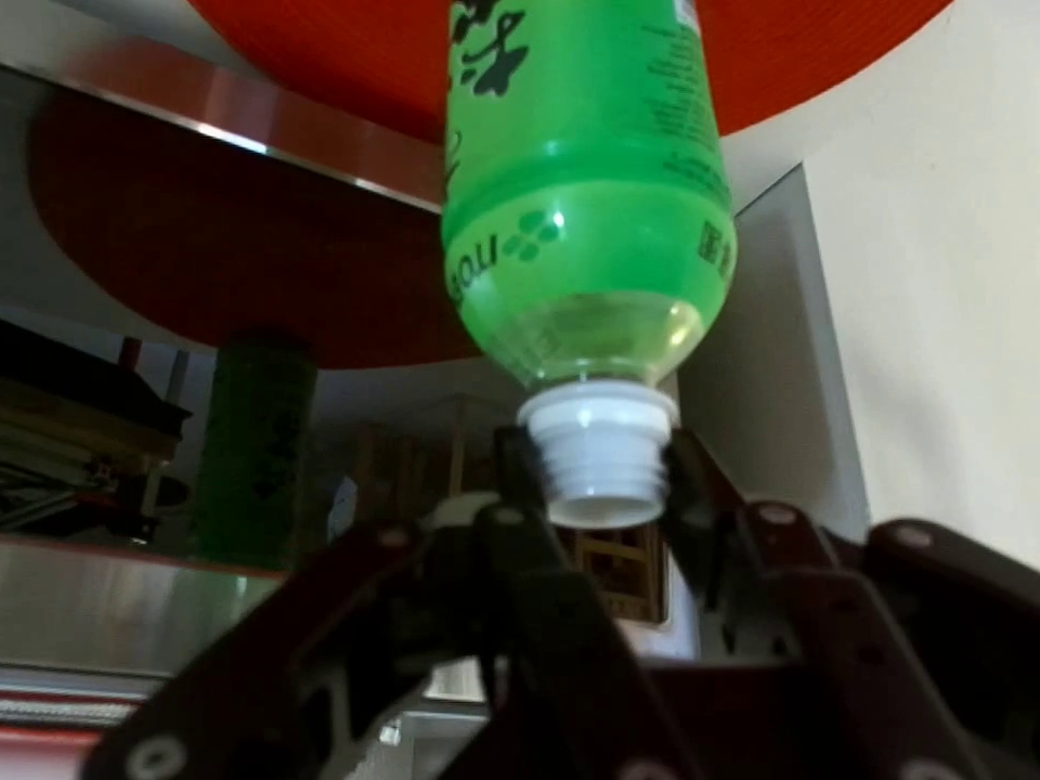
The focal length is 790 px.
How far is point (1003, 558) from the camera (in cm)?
11.5
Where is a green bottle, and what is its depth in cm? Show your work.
Position in the image: (590, 142)
Edges: (443, 265), (735, 265)
Size in the image = 735 - 443 = 292 px
Actual size ≈ 6.1 cm
Depth = focal length · actual size / size in the image = 790 · 6.1 / 292 = 16.5 cm
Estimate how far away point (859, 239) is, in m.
0.441
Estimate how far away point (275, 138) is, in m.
0.383
